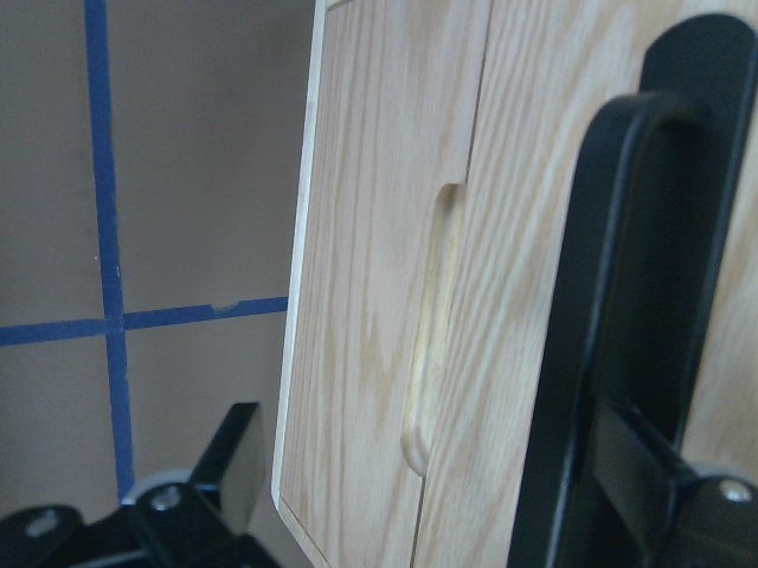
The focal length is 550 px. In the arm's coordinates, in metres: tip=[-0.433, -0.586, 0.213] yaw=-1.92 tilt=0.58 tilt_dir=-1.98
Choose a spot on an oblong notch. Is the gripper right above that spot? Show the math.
Oblong notch: at (429, 343)
Going straight down, the gripper lands at: (221, 278)
Error right in the picture ~ 0.044 m
Error up in the picture ~ -0.005 m
Picture right, in the arm's axes = (cos(yaw), sin(yaw)) = (cos(-1.92), sin(-1.92)) = (-0.342, -0.940)
Picture up, in the arm's axes = (-sin(yaw), cos(yaw)) = (0.940, -0.342)
Move = error right * picture right + error up * picture up = 0.044 * (-0.342, -0.940) + (-0.005) * (0.940, -0.342) = (-0.020, -0.040) m
Target = tip + move = (-0.433, -0.586) + (-0.020, -0.040) = (-0.453, -0.626) m
Length of the move = sqrt((-0.020)**2 + (-0.040)**2) = 0.045 m
Lined up (within 0.02 m)? 0.045 >= 0.02, so no
